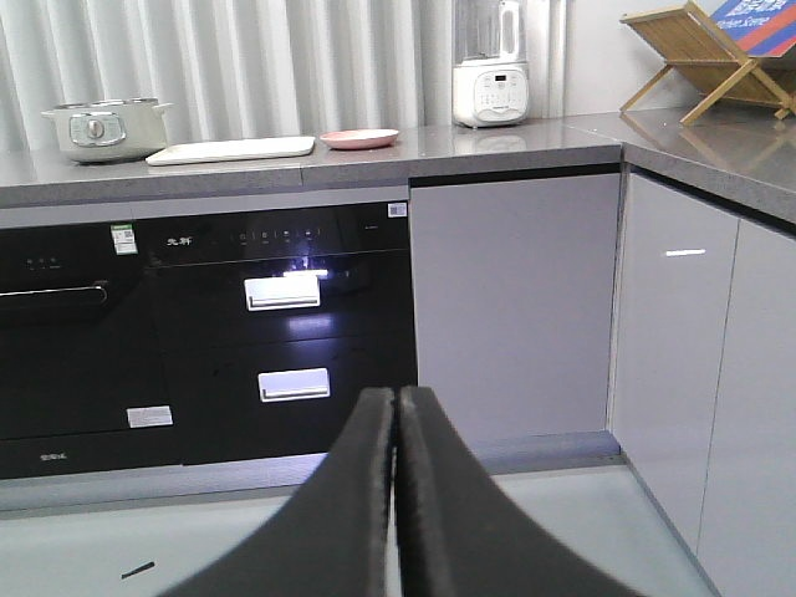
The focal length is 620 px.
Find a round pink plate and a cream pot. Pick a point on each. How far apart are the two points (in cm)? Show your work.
Round pink plate: at (363, 137), depth ~ 153.4 cm
Cream pot: at (115, 129), depth ~ 142.5 cm
Difference in the image plane ~ 56.2 cm
Depth difference = 153.4 - 142.5 = 10.9 cm
Straight-line distance = sqrt(difference in the image plane**2 + depth difference**2) = sqrt(56.2**2 + 10.9**2) = 57.2 cm
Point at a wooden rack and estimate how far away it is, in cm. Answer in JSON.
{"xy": [694, 49], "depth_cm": 153.2}
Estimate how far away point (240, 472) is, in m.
1.558
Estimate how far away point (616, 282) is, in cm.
140.0
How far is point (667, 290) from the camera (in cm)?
117.1
